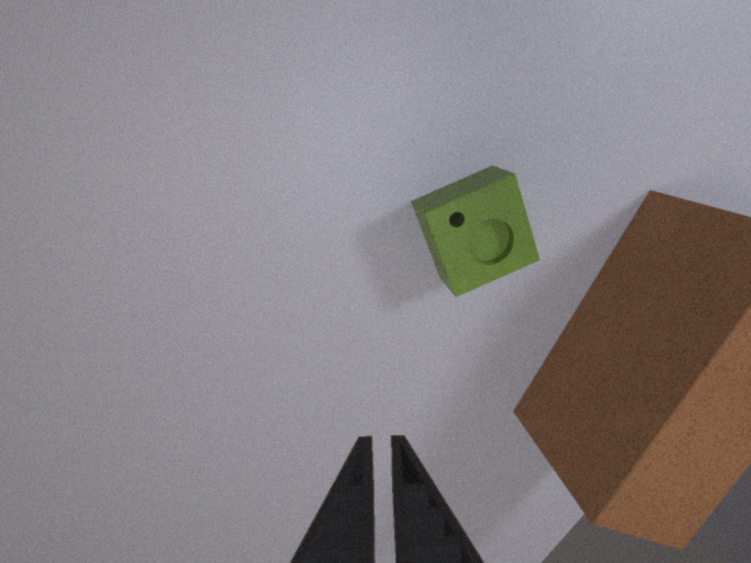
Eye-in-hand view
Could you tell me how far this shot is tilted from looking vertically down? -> 22 deg
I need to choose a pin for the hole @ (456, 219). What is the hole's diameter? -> 1.0 centimeters
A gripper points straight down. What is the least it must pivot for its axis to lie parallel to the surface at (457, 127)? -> 90 deg
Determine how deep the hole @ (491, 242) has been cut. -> 0.8 centimeters
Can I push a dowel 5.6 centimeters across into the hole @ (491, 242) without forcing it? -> no
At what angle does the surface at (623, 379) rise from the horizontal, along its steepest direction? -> 90 deg
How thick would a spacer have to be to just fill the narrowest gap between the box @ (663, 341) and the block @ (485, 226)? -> 7.3 centimeters
